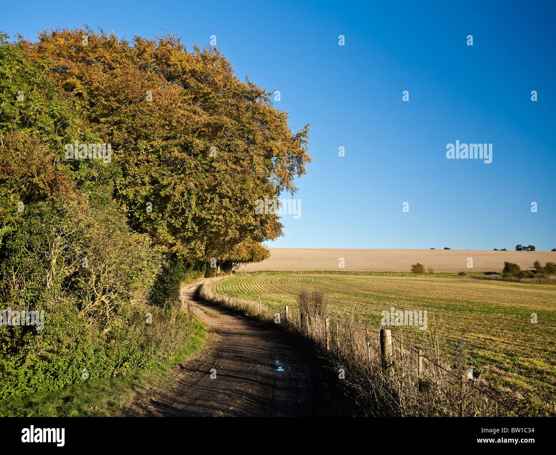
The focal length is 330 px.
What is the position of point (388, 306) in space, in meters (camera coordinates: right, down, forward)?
(10.27, 7.33, 31.03)

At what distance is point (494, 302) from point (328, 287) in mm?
23877

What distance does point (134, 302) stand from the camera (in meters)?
11.0

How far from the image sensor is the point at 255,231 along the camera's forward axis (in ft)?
62.0

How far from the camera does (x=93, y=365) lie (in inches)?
352

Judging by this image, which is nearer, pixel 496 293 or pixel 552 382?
pixel 552 382

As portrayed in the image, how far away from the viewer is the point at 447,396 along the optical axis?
5199 millimetres

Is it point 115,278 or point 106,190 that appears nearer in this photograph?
point 115,278

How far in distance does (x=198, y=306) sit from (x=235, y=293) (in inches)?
495

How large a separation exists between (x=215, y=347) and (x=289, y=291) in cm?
3229

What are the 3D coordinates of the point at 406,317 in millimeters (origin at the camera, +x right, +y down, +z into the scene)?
(9115, 6406, 23781)

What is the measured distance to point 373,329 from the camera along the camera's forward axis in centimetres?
1817

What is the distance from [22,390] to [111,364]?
6.76ft

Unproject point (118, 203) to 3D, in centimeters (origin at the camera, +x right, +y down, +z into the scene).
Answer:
(-715, -106, 1496)

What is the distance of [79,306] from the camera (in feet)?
33.7

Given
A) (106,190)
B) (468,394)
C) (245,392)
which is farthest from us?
(106,190)

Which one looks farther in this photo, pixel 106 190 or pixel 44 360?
pixel 106 190

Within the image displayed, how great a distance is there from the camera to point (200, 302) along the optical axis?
1231 inches

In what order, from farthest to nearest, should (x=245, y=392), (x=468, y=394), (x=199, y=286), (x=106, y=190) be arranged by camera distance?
1. (x=199, y=286)
2. (x=106, y=190)
3. (x=245, y=392)
4. (x=468, y=394)

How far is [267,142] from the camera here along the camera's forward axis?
1788cm

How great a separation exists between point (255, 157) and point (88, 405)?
1241 centimetres

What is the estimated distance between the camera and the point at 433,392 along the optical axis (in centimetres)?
534

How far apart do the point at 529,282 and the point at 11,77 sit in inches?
3586
